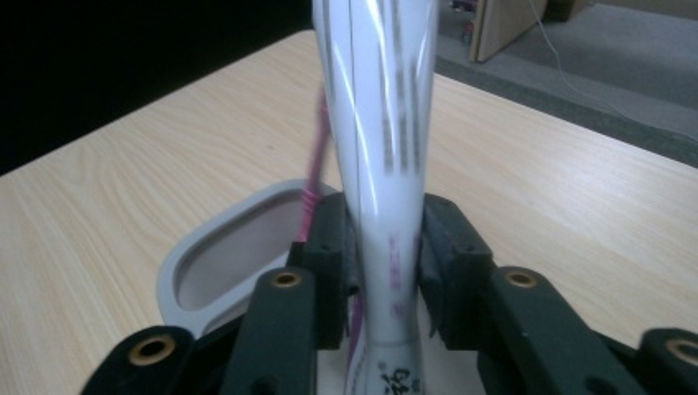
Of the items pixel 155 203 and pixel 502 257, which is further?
pixel 155 203

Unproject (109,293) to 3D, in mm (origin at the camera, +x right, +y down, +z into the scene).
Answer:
(-172, 70, 256)

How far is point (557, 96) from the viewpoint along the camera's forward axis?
1444mm

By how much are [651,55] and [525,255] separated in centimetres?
191.8

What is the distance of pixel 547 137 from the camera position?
32.4 cm

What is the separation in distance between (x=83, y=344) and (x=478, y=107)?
38.1cm

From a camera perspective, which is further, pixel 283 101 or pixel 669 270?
pixel 283 101

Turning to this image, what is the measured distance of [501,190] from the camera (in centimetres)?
28.7

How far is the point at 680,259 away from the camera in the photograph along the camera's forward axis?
23.6 centimetres

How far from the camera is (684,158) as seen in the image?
116.4 centimetres

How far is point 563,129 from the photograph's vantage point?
0.330 m

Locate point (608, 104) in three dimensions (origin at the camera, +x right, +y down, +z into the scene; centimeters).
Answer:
(100.8, -36.0, 137.7)

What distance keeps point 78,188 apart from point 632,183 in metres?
0.483

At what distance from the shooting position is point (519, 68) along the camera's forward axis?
5.242ft

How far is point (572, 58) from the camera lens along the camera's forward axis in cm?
160.9

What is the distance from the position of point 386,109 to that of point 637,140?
1.539 metres

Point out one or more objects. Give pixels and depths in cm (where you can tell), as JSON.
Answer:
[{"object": "tube", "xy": [382, 165], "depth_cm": 8.4}, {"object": "cup", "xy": [191, 272]}]

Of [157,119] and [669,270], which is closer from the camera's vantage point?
[669,270]
